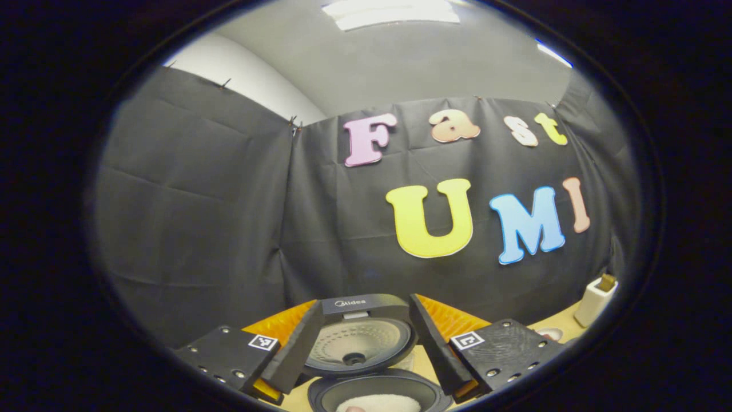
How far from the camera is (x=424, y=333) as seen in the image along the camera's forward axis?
0.09 meters

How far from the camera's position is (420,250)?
64.7cm

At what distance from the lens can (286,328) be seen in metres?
0.09

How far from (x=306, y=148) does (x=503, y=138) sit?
1.11 m

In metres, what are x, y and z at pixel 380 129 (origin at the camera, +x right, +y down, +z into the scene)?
(0.087, -0.498, 0.931)

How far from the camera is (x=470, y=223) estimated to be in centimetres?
61.4

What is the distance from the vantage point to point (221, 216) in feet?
1.83

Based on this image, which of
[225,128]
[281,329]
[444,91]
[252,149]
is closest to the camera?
[281,329]

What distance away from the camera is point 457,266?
592mm

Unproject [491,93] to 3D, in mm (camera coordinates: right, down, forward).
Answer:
(1797, -1849, 1608)

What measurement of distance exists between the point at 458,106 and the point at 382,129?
0.49 meters

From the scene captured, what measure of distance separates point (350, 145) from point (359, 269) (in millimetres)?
714

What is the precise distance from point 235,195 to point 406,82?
260.8cm

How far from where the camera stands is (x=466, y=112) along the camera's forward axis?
76.6 cm

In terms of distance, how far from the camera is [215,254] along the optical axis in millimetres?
479

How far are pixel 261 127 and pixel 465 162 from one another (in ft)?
3.70

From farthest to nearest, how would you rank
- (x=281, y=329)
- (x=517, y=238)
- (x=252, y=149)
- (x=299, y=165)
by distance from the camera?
1. (x=299, y=165)
2. (x=252, y=149)
3. (x=517, y=238)
4. (x=281, y=329)

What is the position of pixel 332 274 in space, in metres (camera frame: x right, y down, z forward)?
(-0.134, 0.312, 0.699)

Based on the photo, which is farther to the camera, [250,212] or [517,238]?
[250,212]

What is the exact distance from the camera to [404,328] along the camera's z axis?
8.66 inches

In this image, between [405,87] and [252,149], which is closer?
[252,149]

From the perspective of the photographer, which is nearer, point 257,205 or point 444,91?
point 257,205

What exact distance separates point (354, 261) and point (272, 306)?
42.6cm
